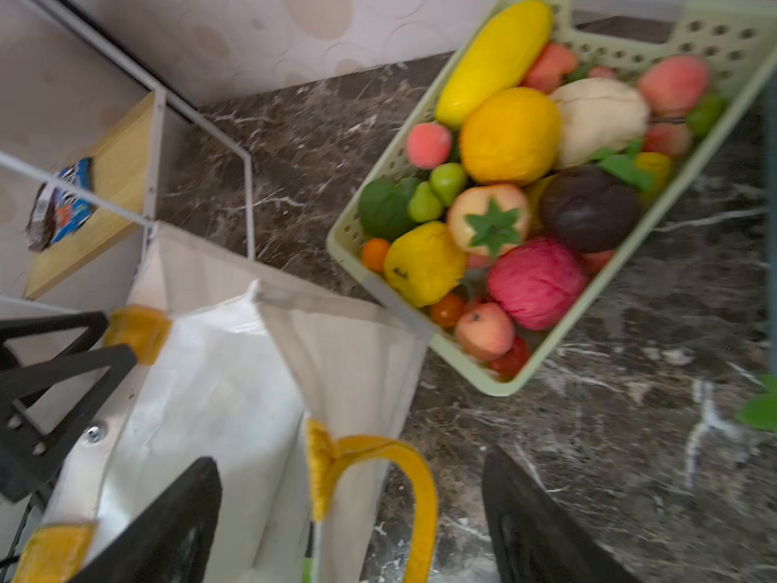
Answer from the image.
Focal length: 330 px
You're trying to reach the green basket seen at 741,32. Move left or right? right
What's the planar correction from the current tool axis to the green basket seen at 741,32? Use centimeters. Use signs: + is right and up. 26.5, 12.8
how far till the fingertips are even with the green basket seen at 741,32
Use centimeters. 20.6
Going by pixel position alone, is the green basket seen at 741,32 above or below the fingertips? above
